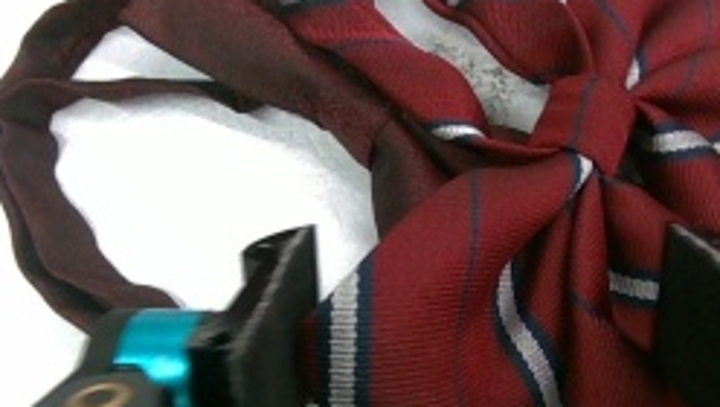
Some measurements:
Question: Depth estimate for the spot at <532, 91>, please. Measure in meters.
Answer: 0.139

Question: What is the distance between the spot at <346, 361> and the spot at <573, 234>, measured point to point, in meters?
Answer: 0.039

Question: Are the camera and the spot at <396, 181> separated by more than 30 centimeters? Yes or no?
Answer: No.

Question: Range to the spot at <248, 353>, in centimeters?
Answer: 7.0

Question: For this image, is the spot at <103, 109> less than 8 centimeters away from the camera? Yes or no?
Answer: No.

